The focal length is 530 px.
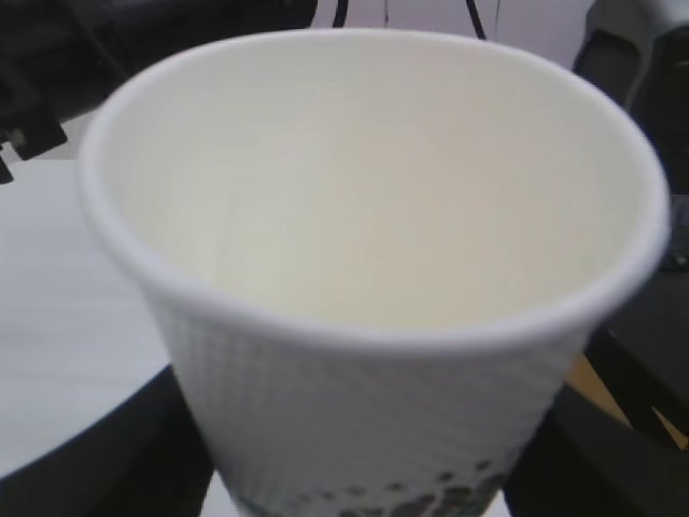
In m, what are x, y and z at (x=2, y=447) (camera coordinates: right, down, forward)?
(-0.190, 0.115, 0.296)

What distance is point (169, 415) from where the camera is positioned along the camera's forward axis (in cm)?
8.1

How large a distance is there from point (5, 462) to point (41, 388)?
0.05m

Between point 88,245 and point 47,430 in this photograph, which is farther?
point 88,245

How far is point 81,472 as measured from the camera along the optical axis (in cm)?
6.8

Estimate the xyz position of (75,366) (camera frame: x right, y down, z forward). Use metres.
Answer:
(-0.175, 0.082, 0.348)

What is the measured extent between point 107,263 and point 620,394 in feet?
1.28

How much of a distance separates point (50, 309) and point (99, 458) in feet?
1.24

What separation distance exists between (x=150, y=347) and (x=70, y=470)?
31.3cm

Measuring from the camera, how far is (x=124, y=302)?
0.40m

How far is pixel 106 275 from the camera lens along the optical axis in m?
0.43

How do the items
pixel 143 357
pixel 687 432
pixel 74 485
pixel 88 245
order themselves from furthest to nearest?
1. pixel 88 245
2. pixel 143 357
3. pixel 687 432
4. pixel 74 485

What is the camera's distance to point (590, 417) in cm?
8.1

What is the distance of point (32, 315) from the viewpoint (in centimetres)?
39.2

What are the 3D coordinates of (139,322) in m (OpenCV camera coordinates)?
(-0.148, 0.059, 0.384)

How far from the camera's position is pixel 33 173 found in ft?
1.97

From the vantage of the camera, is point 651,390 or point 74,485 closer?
point 74,485

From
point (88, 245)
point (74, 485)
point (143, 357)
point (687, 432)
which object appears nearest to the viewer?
point (74, 485)

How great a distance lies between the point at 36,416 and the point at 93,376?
0.123 ft

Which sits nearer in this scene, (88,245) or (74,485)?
(74,485)

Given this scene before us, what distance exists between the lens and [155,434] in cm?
7.6

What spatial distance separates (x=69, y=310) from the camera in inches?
15.62

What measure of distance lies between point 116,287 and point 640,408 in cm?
36.9
